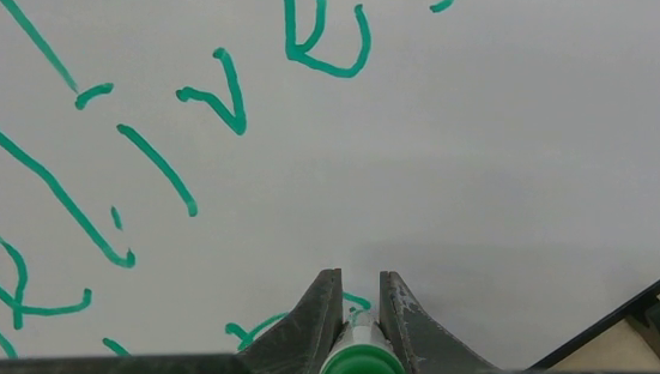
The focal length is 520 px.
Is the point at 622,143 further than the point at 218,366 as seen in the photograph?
Yes

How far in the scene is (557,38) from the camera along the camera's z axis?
149 millimetres

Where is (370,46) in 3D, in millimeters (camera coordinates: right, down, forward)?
(12, -39, 145)

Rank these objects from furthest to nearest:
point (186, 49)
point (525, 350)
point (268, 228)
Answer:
point (525, 350) → point (268, 228) → point (186, 49)

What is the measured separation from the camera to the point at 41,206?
15.2 cm

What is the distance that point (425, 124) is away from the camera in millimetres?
154

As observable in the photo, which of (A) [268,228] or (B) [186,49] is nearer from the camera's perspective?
(B) [186,49]

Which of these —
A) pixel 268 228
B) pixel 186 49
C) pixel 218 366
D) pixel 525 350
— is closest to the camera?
pixel 218 366

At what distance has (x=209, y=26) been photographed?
13.9 cm

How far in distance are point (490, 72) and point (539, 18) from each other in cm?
2.0

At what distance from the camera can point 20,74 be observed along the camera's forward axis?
0.139 meters

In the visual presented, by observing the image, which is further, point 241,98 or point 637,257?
point 637,257

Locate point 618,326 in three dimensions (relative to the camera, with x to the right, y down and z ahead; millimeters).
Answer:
(121, 58, 207)

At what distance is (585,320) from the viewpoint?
0.186 m

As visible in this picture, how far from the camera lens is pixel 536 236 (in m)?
0.171

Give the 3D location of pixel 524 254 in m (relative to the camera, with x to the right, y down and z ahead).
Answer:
(0.067, 0.023, 0.173)

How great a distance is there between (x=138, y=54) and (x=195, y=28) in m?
0.017

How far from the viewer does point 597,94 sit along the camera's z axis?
0.156 m

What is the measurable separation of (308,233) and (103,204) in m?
0.060

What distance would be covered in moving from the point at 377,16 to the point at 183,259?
0.092 metres

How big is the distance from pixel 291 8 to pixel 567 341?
0.503 feet

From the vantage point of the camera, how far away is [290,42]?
0.468 feet

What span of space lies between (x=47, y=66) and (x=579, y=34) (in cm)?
14.7
